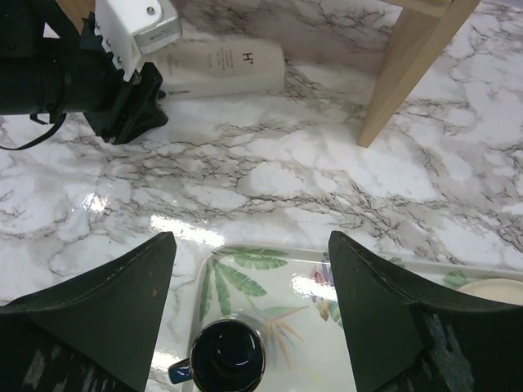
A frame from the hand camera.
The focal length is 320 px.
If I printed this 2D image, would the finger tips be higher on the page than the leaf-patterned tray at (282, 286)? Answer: Yes.
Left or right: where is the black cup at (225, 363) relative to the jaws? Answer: Going by the photo, left.
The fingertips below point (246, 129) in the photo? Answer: Yes.
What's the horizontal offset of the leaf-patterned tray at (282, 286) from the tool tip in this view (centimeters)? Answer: Approximately 2.7 centimeters right.
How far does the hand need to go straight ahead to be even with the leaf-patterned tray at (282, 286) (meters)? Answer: Looks like 0.073 meters.
